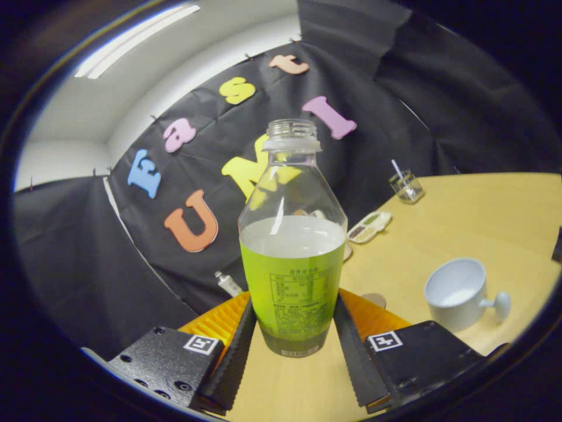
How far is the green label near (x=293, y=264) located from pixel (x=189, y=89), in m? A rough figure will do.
roughly 1.38 meters
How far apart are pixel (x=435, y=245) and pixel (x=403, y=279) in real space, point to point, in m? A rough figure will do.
Looks like 0.11 meters.
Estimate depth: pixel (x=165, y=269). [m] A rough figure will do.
It's about 0.88 meters away.
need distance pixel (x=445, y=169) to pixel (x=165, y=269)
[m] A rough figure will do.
Roughly 1.71 meters.
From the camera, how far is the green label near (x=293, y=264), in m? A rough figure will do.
Close to 0.09 meters.
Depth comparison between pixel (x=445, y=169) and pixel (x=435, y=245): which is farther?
It's pixel (x=445, y=169).
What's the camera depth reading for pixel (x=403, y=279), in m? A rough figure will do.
About 0.28 meters.
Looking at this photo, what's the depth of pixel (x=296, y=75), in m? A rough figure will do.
It's about 0.79 meters away.
